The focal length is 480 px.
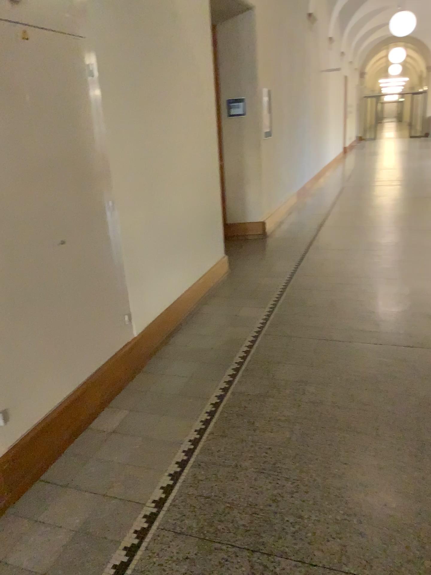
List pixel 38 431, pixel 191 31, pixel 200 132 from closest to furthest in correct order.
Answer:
pixel 38 431
pixel 191 31
pixel 200 132

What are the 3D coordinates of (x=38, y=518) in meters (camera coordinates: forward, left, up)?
(1.94, 0.72, -0.97)

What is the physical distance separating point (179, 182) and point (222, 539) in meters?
2.50

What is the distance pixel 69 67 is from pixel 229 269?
2.93 meters

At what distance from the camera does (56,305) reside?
2.29 m

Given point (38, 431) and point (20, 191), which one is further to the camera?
point (38, 431)

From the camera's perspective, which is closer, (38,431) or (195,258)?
(38,431)

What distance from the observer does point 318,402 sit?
8.57ft

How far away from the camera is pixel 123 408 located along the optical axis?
2.66 metres

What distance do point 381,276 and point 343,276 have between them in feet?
1.14

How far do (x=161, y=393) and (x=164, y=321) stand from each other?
0.70 metres

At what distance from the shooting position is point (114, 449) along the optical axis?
232 cm

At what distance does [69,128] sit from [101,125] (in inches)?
11.0

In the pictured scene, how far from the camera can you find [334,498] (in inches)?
76.3

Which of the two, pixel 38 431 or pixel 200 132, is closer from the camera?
pixel 38 431

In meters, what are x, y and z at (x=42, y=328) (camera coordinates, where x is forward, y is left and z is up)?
(2.20, 0.80, -0.22)

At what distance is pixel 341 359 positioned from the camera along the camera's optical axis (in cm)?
305

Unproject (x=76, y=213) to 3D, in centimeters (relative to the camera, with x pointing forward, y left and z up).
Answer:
(240, 70, 34)

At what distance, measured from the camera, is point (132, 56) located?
2.81 meters

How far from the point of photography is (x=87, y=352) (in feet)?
8.38

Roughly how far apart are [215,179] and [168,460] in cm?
274

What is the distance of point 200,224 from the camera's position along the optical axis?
13.1ft

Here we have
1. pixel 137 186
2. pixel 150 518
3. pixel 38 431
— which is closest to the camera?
pixel 150 518
